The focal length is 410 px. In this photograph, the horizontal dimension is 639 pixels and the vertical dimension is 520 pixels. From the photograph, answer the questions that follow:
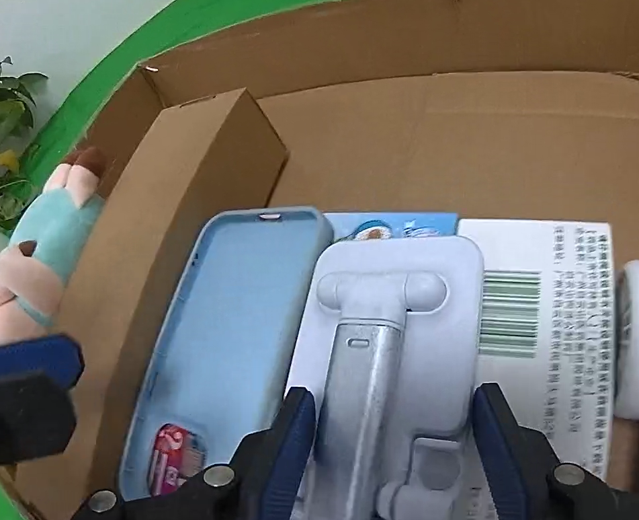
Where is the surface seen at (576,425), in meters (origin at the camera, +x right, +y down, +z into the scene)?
(0.078, 0.051, 0.103)

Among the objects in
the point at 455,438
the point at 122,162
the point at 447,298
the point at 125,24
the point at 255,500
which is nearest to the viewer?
the point at 255,500

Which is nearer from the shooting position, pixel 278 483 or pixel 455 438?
pixel 278 483

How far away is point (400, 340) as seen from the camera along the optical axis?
0.126m

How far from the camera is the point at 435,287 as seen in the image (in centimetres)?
13.1

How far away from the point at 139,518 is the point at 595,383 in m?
0.133

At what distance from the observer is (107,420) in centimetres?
16.5

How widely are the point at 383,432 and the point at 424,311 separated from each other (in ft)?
0.136

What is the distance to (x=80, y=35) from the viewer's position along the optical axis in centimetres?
73.0

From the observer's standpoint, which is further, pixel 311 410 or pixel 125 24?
pixel 125 24

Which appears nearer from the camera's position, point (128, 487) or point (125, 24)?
point (128, 487)

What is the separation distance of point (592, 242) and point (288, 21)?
24.4cm

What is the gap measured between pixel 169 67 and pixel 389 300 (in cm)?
30.9

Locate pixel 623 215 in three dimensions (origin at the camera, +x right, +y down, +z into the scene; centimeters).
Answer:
(14.6, -2.5, 16.2)

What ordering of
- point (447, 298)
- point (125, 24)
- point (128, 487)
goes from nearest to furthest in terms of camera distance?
point (447, 298)
point (128, 487)
point (125, 24)

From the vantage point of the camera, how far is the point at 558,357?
0.115m

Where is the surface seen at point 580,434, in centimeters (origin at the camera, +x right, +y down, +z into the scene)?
(7.9, 5.4, 10.0)

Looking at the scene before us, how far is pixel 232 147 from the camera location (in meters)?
0.237

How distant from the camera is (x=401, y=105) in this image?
259mm

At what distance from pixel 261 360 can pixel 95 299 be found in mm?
109

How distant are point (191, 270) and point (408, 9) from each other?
202mm

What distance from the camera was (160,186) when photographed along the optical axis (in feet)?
0.739

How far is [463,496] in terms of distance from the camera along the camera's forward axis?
105 mm
